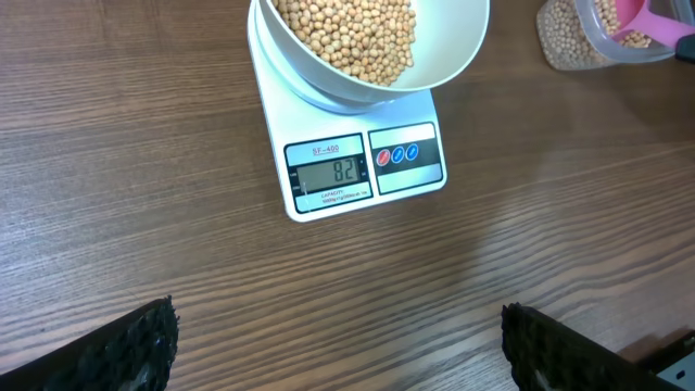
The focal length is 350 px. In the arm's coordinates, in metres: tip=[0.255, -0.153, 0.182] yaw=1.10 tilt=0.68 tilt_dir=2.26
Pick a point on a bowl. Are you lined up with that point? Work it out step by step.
Bowl: at (452, 20)
Spot straight below the gripper: (271, 274)
Gap right in the image ≈ 0.122 m
Gap up in the image ≈ 0.200 m
Image right, in the arm's axes = (cos(yaw), sin(yaw)) = (cos(1.10), sin(1.10)) = (0.454, 0.891)
Image up, in the arm's axes = (-sin(yaw), cos(yaw)) = (-0.891, 0.454)
Move = gap right · image right + gap up · image up = 0.122 · (0.454, 0.891) + 0.200 · (-0.891, 0.454) = (-0.123, 0.200) m
Target = tip + move = (0.255, -0.153) + (-0.123, 0.200) = (0.132, 0.047) m
Distance to move = √((-0.123)² + 0.200²) = 0.235 m
Lined up (within 0.02 m)? 0.235 ≥ 0.02, so no
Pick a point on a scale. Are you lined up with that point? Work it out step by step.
Scale: at (358, 151)
Spot straight below the gripper: (271, 274)
Gap right in the image ≈ 0.064 m
Gap up in the image ≈ 0.101 m
Image right, in the arm's axes = (cos(yaw), sin(yaw)) = (cos(1.10), sin(1.10)) = (0.454, 0.891)
Image up, in the arm's axes = (-sin(yaw), cos(yaw)) = (-0.891, 0.454)
Move = gap right · image right + gap up · image up = 0.064 · (0.454, 0.891) + 0.101 · (-0.891, 0.454) = (-0.061, 0.103) m
Target = tip + move = (0.255, -0.153) + (-0.061, 0.103) = (0.194, -0.050) m
Distance to move = √((-0.061)² + 0.103²) = 0.120 m
Lined up (within 0.02 m)? 0.120 ≥ 0.02, so no
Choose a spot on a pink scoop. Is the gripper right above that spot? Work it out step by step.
Pink scoop: at (665, 28)
Spot straight below the gripper: (271, 274)
Gap right in the image ≈ 0.335 m
Gap up in the image ≈ 0.226 m
Image right, in the arm's axes = (cos(yaw), sin(yaw)) = (cos(1.10), sin(1.10)) = (0.454, 0.891)
Image up, in the arm's axes = (-sin(yaw), cos(yaw)) = (-0.891, 0.454)
Move = gap right · image right + gap up · image up = 0.335 · (0.454, 0.891) + 0.226 · (-0.891, 0.454) = (-0.049, 0.401) m
Target = tip + move = (0.255, -0.153) + (-0.049, 0.401) = (0.206, 0.248) m
Distance to move = √((-0.049)² + 0.401²) = 0.404 m
Lined up (within 0.02 m)? 0.404 ≥ 0.02, so no
